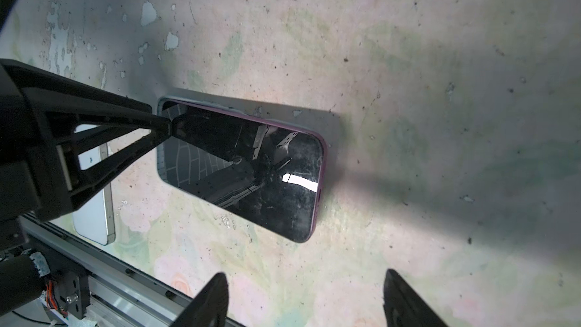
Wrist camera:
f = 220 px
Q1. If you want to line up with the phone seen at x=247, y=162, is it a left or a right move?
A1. left

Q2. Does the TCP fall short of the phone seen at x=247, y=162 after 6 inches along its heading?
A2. no

